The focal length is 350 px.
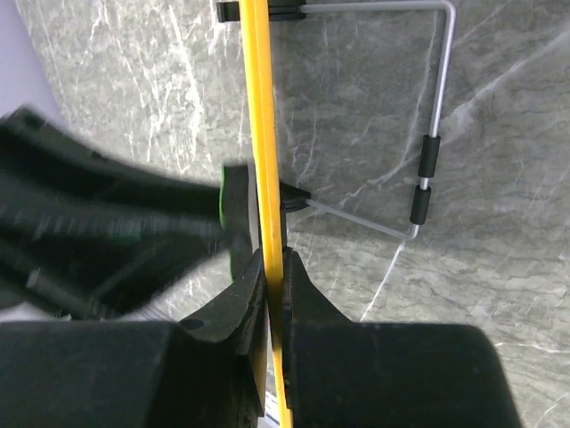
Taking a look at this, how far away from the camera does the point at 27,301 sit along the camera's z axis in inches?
6.35

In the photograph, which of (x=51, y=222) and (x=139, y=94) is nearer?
(x=51, y=222)

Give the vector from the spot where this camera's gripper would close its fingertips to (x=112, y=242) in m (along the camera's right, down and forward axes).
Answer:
(-0.078, -0.004, 0.013)

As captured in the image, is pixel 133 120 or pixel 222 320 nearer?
pixel 222 320

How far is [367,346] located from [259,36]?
76mm

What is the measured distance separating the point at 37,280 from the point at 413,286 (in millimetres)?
248

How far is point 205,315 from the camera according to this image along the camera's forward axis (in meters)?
0.080

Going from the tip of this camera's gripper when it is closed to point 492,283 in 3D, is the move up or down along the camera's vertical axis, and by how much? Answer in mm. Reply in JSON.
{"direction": "down", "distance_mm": 30}

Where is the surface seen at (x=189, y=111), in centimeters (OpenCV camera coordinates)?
(-11.4, -11.2, 38.5)

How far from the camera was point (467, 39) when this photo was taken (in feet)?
0.616

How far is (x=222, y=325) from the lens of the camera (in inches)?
2.82

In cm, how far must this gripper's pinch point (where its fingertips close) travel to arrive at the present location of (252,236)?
3.0

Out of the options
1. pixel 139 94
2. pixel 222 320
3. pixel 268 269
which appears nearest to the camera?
pixel 222 320

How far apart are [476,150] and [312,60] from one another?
0.130 m

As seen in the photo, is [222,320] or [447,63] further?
[447,63]

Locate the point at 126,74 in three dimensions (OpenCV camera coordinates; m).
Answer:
(-0.214, -0.177, 0.447)

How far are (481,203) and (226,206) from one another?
0.158 metres

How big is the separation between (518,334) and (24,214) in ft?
0.961

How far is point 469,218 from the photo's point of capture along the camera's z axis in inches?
8.96

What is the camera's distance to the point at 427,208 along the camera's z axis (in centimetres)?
24.1

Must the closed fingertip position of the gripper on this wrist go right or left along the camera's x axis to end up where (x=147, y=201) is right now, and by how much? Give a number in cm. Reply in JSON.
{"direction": "left", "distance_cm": 7.0}

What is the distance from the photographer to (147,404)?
0.098 ft

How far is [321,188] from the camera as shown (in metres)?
0.303

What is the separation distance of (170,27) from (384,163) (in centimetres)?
26.0

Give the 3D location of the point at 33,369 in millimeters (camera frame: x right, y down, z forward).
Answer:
(-23, 14, 31)

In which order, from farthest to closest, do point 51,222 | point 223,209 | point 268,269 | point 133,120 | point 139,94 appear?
1. point 133,120
2. point 139,94
3. point 223,209
4. point 51,222
5. point 268,269

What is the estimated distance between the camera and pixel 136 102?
18.00 inches
